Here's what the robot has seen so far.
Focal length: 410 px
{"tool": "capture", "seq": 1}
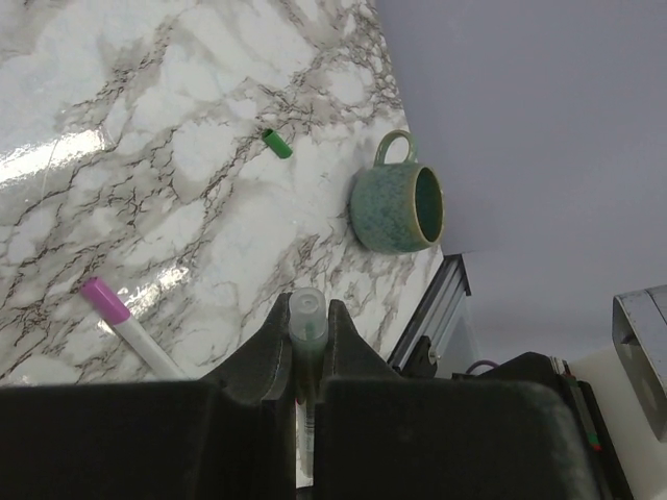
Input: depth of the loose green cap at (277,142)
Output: about 37.3 centimeters
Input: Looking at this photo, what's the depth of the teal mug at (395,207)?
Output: about 43.2 centimeters
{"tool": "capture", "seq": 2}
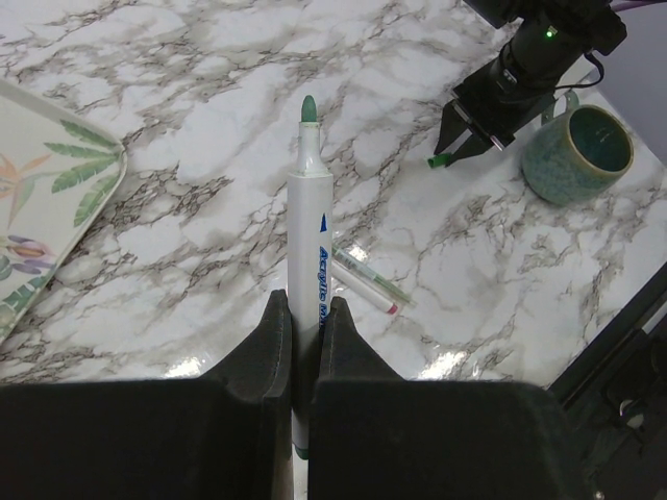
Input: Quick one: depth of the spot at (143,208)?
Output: about 39.8 centimeters
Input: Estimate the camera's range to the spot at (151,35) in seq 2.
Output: about 46.2 centimeters
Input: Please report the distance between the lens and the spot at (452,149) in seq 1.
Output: about 67.0 centimeters
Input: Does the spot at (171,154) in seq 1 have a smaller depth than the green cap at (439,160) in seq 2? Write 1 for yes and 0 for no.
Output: 1
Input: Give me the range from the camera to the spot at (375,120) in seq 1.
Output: about 54.5 centimeters
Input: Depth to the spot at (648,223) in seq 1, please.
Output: about 59.5 centimeters
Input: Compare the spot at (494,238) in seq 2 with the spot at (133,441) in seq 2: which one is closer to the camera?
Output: the spot at (133,441) in seq 2
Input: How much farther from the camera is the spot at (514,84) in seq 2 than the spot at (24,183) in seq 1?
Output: 15.0 centimeters
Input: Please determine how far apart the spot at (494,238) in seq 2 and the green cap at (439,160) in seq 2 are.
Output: about 11.3 centimeters
